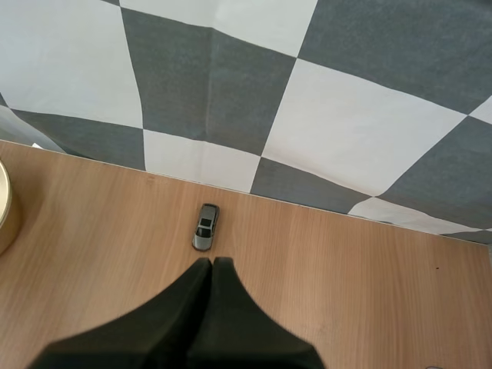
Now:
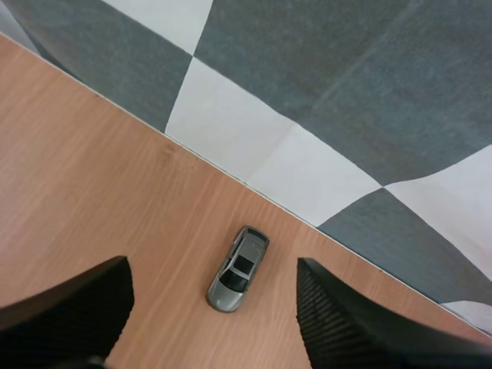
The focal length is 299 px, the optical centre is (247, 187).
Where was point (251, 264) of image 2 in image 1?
[210, 220]
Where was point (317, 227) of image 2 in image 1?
[250, 193]
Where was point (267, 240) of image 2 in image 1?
[217, 207]
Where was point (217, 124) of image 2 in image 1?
[169, 156]
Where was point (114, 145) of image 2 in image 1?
[122, 186]
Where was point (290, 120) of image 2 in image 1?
[200, 141]
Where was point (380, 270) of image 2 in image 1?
[299, 206]
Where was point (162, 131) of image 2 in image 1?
[144, 170]
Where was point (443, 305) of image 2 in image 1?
[348, 214]
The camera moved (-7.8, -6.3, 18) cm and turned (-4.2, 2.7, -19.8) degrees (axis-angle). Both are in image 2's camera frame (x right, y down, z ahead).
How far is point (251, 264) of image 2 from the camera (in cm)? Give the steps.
Match in image 1: (210, 220)
Lens distortion: small
Corrected for the turn = (210, 220) rotated by (4.2, -2.7, 19.8) degrees = (191, 182)
Parallax in y = 182 - 264 = -82 px
Pixels from centre = 182 - 187 = -5 px
Depth = (focal length × move down - pixels from centre × move ahead) / parallax = (299 × (-6.3) - (-5) × 18) / (-82) = (-1883.7 - (-90)) / (-82) = -1793.7 / (-82) = 21.9 cm
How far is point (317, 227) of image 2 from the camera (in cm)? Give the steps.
Match in image 1: (250, 193)
Lens distortion: small
Corrected for the turn = (250, 193) rotated by (4.2, -2.7, 19.8) degrees = (238, 170)
Parallax in x = 238 - 317 = -79 px
Pixels from centre = 238 - 247 = -9 px
Depth = (focal length × move right - pixels from centre × move ahead) / parallax = (299 × (-7.8) - (-9) × 18) / (-79) = (-2332.2 - (-162)) / (-79) = -2170.2 / (-79) = 27.5 cm
